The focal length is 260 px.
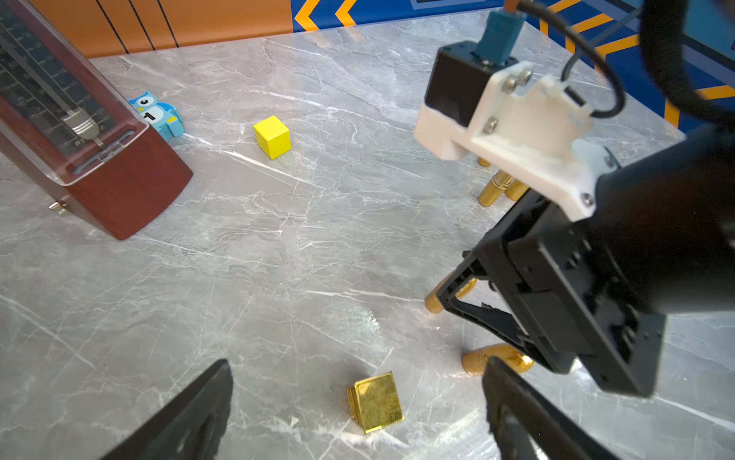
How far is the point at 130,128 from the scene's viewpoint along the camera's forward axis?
0.733ft

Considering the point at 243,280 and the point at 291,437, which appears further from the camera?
the point at 243,280

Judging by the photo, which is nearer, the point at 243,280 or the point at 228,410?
the point at 228,410

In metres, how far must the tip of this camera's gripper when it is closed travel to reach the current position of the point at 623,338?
0.10

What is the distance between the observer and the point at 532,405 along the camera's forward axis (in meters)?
0.07

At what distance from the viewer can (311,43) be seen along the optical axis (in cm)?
45.2

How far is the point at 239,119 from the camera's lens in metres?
0.34

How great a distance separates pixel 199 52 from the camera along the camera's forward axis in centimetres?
40.4

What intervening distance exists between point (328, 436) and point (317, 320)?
0.256 feet

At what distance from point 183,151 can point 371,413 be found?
0.32 meters

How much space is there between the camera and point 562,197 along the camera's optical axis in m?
0.10

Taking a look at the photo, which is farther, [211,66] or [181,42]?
[181,42]

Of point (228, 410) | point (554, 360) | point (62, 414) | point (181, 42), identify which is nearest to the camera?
point (228, 410)

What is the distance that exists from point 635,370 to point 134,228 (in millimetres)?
353

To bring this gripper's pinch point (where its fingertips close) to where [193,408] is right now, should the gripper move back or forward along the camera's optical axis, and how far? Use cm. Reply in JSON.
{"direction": "back", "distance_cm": 2.4}

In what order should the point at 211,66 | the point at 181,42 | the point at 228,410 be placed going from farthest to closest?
the point at 181,42 > the point at 211,66 > the point at 228,410

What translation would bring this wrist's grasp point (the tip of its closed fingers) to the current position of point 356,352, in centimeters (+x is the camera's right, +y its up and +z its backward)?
(-0.3, -5.0, -12.3)

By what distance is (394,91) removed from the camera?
407mm

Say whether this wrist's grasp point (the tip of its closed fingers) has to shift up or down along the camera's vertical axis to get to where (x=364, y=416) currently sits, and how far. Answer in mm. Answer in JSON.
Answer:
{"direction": "down", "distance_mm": 46}

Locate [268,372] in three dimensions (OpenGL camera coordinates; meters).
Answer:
(-0.072, -0.109, -0.204)

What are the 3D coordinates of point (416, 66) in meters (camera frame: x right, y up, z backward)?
(0.099, 0.260, -0.452)

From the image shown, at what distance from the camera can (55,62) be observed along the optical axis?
174 millimetres

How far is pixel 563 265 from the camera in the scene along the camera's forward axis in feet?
0.34

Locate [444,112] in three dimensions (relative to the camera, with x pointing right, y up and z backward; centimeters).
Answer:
(4.0, 5.0, -12.2)

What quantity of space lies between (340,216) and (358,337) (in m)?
0.12

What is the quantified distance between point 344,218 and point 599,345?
0.22 m

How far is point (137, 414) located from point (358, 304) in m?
0.18
